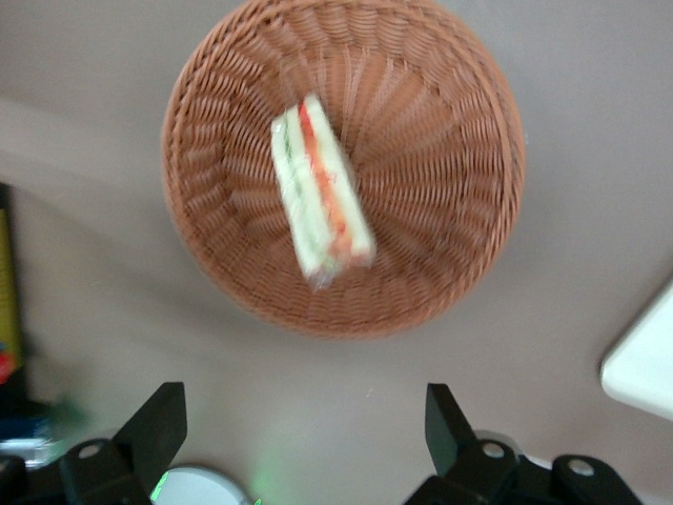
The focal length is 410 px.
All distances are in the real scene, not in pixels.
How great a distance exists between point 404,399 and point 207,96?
0.391m

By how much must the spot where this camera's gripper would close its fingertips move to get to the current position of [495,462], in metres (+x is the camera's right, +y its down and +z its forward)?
(0.050, -0.003, -0.065)

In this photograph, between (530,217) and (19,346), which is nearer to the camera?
(530,217)

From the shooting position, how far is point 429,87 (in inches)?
12.96

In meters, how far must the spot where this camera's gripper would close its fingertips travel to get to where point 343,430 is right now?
0.406

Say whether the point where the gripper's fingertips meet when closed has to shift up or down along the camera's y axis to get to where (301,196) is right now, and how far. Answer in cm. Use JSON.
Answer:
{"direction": "up", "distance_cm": 9.7}

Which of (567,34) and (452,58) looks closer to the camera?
(452,58)

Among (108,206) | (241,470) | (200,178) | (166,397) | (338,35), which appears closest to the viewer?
(166,397)

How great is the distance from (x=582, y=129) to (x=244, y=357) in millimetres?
422

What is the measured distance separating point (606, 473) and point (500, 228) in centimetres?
25.6

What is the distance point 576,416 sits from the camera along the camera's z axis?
473 mm

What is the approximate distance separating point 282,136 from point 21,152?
11.39 inches

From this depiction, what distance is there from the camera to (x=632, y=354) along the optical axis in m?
0.424

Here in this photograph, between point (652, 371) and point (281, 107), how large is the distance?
1.525 ft

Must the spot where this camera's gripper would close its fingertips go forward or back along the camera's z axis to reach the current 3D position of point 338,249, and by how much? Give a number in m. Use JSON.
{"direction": "forward", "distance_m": 0.107}

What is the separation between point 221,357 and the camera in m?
0.501

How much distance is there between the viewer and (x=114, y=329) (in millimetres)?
503

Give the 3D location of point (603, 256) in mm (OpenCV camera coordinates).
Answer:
(251, -2, 385)

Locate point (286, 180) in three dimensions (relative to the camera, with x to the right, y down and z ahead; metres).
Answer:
(-0.040, -0.058, 0.306)

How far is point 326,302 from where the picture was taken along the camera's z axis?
0.407m

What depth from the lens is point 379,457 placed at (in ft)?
1.787

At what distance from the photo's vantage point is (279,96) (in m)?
0.348

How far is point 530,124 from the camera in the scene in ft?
1.123

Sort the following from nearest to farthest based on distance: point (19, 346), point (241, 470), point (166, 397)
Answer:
point (166, 397) < point (19, 346) < point (241, 470)

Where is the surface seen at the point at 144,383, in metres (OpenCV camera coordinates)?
(-0.258, 0.166, 0.538)

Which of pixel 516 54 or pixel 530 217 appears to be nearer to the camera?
pixel 516 54

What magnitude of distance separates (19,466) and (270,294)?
0.290m
